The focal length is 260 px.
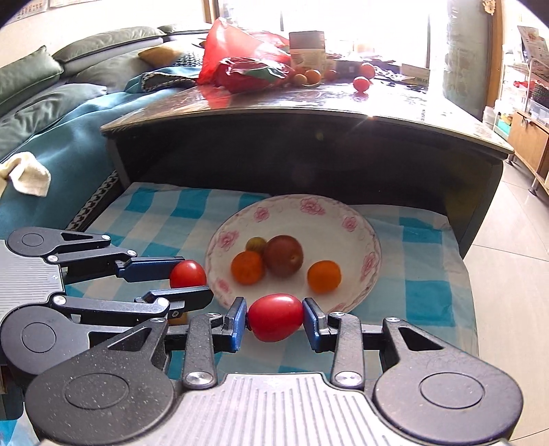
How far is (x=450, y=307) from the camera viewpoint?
20.9 cm

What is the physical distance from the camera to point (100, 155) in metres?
0.38

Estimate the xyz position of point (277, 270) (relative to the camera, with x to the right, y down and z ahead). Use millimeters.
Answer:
(2, 28, 247)

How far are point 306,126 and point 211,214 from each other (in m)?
0.18

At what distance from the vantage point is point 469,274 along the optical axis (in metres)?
0.56

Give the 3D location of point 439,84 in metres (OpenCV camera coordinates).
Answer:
(1.583, -1.523, 1.717)

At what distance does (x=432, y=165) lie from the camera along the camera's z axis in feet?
0.83

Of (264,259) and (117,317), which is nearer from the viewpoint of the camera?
(117,317)

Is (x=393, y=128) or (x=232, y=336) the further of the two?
(x=393, y=128)

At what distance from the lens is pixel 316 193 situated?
338 millimetres

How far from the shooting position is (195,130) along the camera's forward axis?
0.31 meters

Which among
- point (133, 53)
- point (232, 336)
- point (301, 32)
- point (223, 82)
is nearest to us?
point (232, 336)

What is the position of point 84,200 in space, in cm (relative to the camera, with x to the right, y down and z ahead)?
(-34.4, -7.5, 35.9)

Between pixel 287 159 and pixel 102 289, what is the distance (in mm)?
298

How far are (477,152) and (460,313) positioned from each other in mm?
183

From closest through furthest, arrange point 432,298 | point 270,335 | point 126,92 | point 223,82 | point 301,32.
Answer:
point 270,335 < point 432,298 < point 223,82 < point 301,32 < point 126,92

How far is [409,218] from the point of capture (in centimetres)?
29.8

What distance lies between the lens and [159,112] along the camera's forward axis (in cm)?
33.3

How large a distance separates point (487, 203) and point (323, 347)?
318 mm

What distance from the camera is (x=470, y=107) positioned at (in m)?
1.67

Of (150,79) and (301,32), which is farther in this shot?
(150,79)

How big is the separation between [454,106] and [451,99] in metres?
2.28

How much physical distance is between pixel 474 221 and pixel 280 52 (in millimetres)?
534
